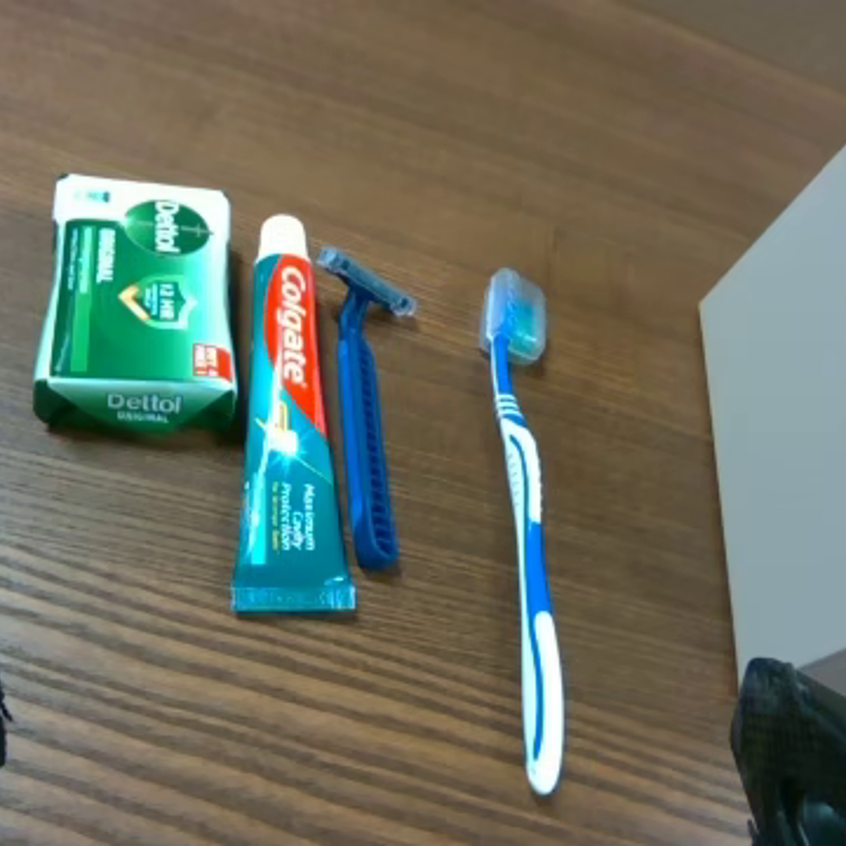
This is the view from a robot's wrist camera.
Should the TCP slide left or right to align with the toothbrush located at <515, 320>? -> Right
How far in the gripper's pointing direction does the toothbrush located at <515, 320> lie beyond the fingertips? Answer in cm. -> 21.0 centimeters
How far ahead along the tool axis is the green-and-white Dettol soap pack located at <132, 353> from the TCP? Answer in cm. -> 13.2 centimeters
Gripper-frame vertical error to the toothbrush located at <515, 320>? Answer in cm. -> 2.1 centimeters down
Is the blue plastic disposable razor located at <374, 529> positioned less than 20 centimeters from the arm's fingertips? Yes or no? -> Yes
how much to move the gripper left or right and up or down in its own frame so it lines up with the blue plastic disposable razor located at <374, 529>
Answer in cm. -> 0.1 centimeters to the right, 5.7 centimeters down
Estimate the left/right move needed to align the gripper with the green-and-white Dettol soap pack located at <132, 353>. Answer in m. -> 0.068 meters to the left
